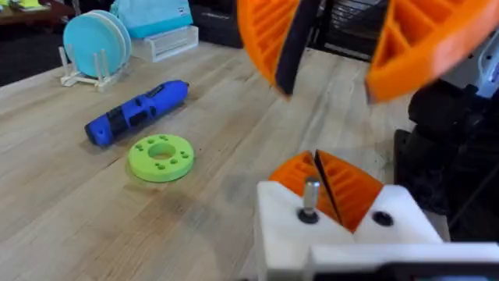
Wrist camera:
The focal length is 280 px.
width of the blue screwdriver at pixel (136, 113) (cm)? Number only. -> 4.6
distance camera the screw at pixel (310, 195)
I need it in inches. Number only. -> 5.5
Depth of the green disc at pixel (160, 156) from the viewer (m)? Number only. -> 0.414
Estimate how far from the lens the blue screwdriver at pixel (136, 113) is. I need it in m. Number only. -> 0.449
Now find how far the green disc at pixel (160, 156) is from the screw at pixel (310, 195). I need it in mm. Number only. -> 317
